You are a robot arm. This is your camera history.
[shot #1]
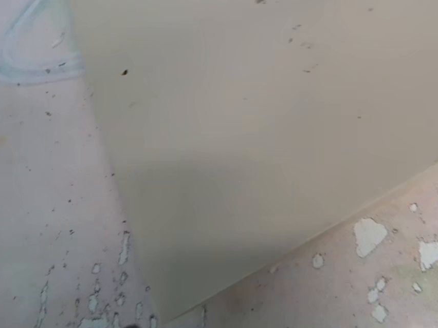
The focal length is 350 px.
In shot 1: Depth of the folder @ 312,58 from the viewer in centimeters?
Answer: 15.1 centimeters
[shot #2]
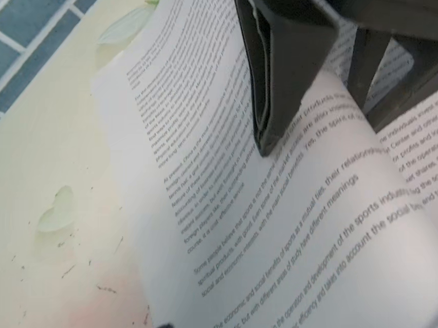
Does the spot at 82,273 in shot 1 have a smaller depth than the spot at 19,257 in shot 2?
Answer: yes
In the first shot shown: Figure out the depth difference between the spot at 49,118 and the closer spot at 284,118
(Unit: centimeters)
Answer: 9.1 centimeters
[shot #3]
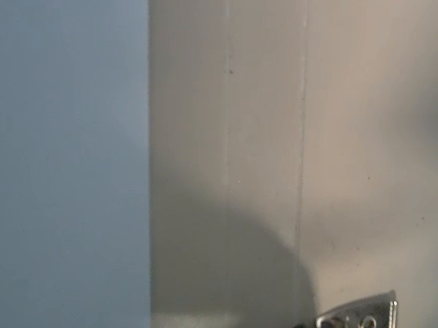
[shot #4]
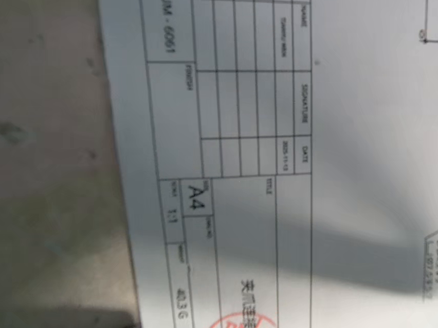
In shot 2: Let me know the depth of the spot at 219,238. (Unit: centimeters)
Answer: 20.3 centimeters
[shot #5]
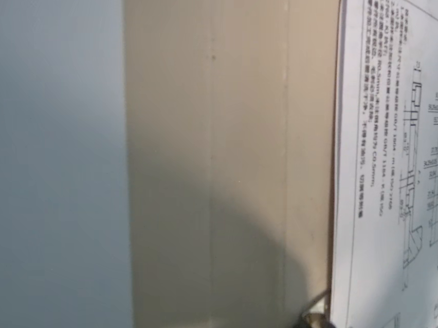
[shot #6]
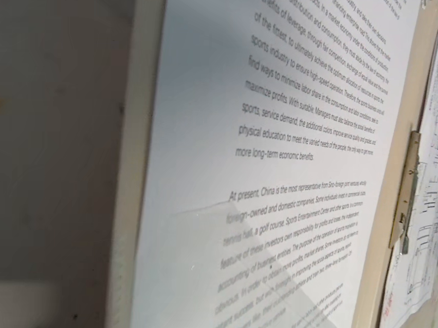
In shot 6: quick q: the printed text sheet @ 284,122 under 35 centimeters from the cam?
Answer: yes
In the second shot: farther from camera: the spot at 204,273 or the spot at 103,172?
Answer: the spot at 103,172
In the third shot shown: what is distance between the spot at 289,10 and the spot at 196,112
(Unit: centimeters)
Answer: 3.3 centimeters
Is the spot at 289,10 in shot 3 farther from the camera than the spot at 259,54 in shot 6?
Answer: no
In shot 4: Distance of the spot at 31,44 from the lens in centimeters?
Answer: 8.0 centimeters
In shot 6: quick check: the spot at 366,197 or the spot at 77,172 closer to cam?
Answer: the spot at 77,172
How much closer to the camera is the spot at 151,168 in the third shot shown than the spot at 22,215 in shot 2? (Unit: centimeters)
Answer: 22.7 centimeters
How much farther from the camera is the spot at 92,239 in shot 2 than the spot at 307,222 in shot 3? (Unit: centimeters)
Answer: 16.6 centimeters
